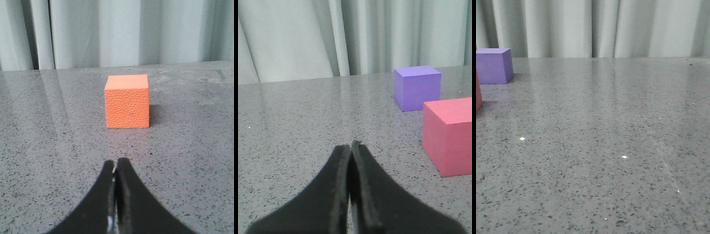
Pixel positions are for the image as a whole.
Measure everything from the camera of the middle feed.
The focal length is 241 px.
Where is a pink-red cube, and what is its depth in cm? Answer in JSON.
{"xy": [463, 136], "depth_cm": 22.5}
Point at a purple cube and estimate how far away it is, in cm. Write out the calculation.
Pixel: (418, 87)
Edges: (394, 89), (440, 88)
Apparent size = √((440 - 394)² + (89 - 88)²) = 46 px
True size ≈ 7.9 cm
Distance from the camera = focal length × true size / apparent size = 241 × 7.9 / 46 = 41.4 cm
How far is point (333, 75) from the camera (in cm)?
66.2
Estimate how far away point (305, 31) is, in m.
0.598
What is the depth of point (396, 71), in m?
0.414
